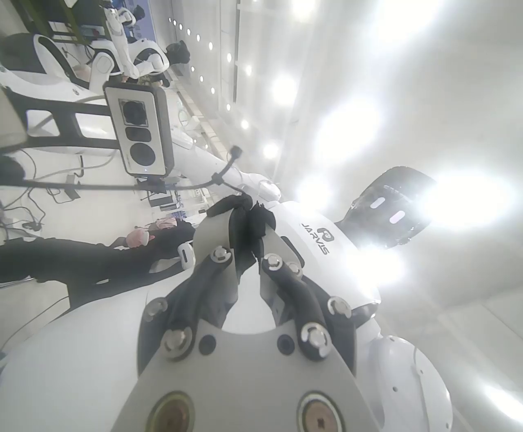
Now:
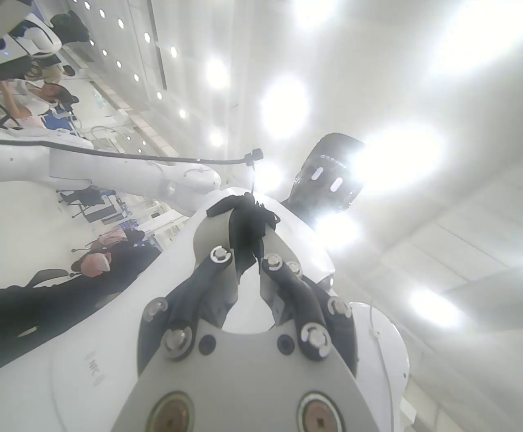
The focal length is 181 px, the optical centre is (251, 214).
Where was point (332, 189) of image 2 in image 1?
[392, 221]
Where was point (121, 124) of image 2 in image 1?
[192, 128]
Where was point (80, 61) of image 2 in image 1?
[173, 75]
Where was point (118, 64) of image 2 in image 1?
[201, 78]
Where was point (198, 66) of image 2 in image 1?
[268, 83]
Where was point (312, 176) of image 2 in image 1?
[371, 205]
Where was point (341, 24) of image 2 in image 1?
[430, 47]
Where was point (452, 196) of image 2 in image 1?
out of view
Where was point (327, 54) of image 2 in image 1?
[407, 77]
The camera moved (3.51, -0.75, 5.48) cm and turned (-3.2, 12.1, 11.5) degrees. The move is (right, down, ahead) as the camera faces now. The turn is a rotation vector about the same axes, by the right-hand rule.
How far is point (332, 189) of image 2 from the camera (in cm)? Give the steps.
In image 1: (392, 221)
Lens distortion: small
With the camera's turn undone = (392, 221) rotated by (3.2, -12.1, -11.5) degrees = (337, 189)
Shift in x = 337 - 332 = 5 px, too small to triangulate
Depth: about 42.1 cm
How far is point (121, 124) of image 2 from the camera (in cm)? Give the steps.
In image 1: (192, 128)
Lens distortion: small
With the camera's turn undone = (192, 128) rotated by (3.2, -12.1, -11.5) degrees = (123, 124)
Shift in x = 123 - 121 = 2 px, too small to triangulate
Depth: about 592.8 cm
